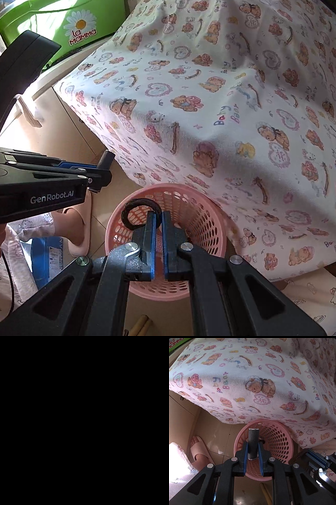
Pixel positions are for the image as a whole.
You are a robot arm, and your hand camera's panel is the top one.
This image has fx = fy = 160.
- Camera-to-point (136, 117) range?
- 15.8 cm from the camera.
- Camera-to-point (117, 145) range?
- 30.4 cm from the camera.
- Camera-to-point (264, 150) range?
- 11.9 cm from the camera.
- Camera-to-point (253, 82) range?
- 16.5 cm from the camera.
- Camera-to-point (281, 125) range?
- 13.8 cm from the camera.
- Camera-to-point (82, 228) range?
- 46.3 cm from the camera.
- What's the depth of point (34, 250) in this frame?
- Roughly 31.2 cm from the viewpoint.
